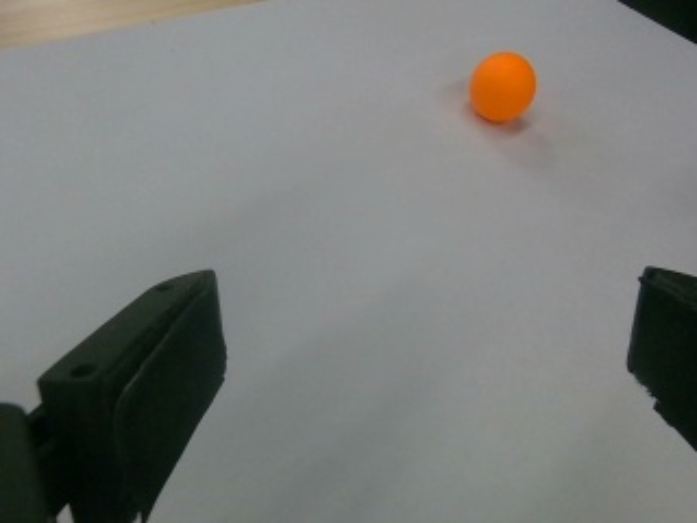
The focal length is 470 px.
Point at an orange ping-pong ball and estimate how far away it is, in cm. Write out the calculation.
Pixel: (502, 83)
Opposite edges: (480, 64), (523, 107)
Size in the image = √((523 − 480)² + (107 − 64)²) = 61 px
Real size ≈ 3.6 cm
Depth = focal length × real size / size in the image = 470 × 3.6 / 61 = 27.7 cm
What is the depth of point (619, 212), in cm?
26.6
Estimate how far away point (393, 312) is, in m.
0.202
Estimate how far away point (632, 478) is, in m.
0.175
